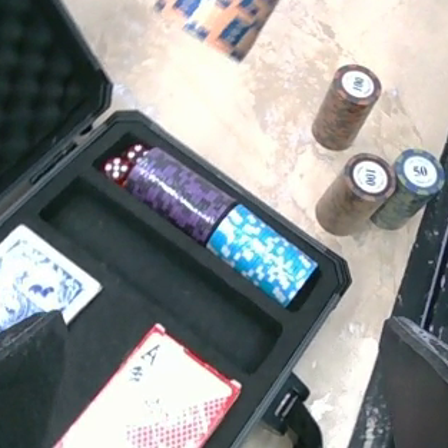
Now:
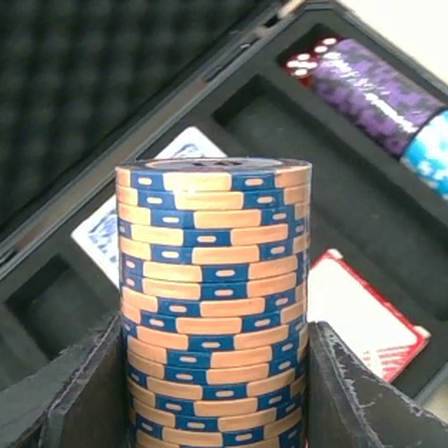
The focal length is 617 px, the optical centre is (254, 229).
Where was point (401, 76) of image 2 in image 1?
[200, 178]
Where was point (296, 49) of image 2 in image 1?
[111, 154]
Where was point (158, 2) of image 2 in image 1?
out of view
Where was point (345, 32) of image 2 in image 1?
[151, 140]
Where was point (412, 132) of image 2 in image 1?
[214, 223]
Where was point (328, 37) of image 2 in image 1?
[136, 144]
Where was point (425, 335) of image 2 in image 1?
[238, 386]
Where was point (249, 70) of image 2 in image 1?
[71, 173]
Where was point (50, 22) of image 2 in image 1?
out of view
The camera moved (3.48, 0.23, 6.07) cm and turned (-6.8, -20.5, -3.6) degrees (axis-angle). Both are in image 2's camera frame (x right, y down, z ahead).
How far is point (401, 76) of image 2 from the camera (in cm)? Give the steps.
Same point in image 1: (200, 178)
Lens distortion: small
With the camera's turn undone = (200, 178) rotated by (6.8, 20.5, 3.6) degrees = (432, 103)
Disparity in x = 432 - 401 = 31 px
Pixels from centre = 432 - 254 = 178 px
Depth = (focal length * move right - pixels from centre * move ahead) / disparity = (617 * 3.48 - 178 * 6.07) / 31 = (2147.16 - 1080.46) / 31 = 1066.7 / 31 = 34.4 cm
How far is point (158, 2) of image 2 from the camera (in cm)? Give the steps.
Same point in image 1: out of view, so can't triangulate
Estimated depth ≈ 36.0 cm
